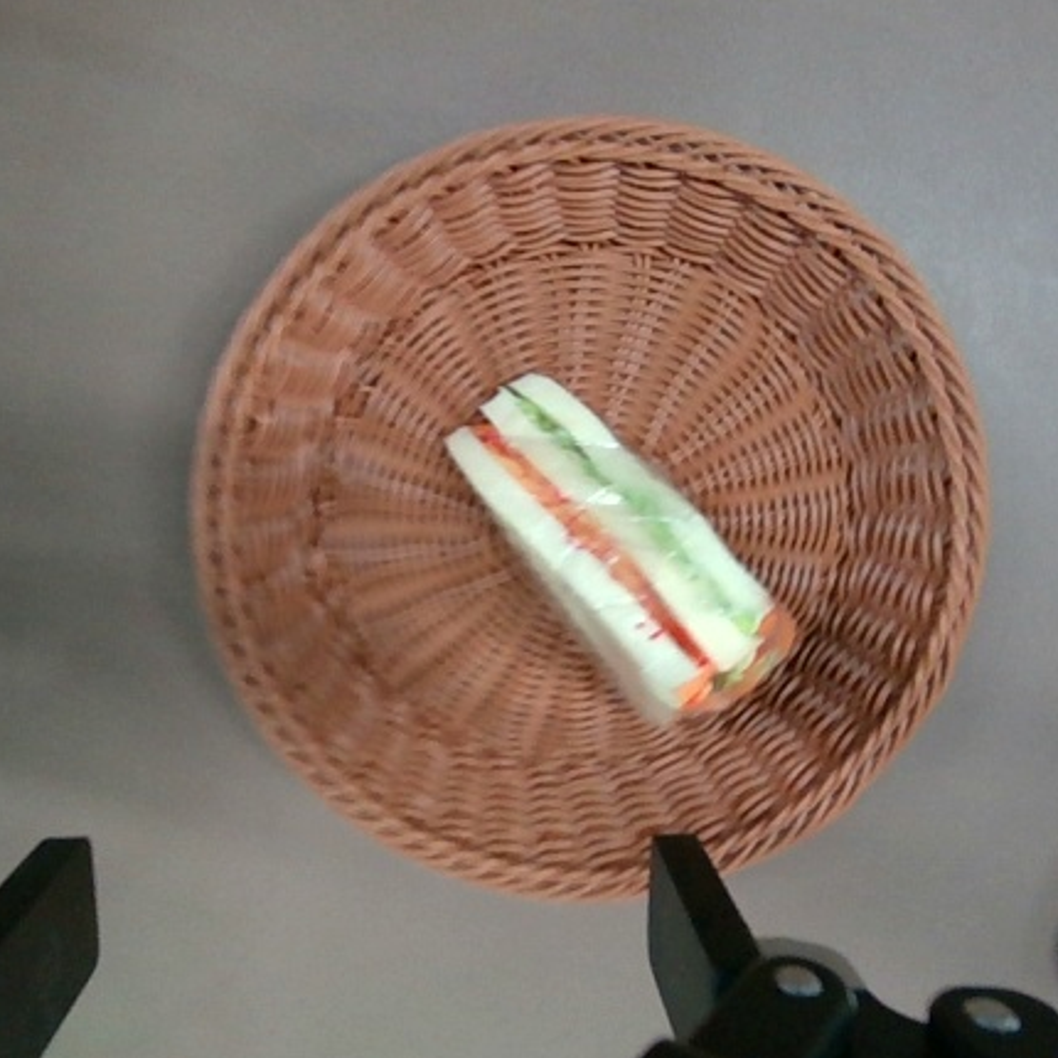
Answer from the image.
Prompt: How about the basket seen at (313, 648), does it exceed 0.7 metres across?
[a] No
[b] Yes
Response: [a] No

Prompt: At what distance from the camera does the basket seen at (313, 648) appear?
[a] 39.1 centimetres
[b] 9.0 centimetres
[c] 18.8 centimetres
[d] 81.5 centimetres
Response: [a] 39.1 centimetres

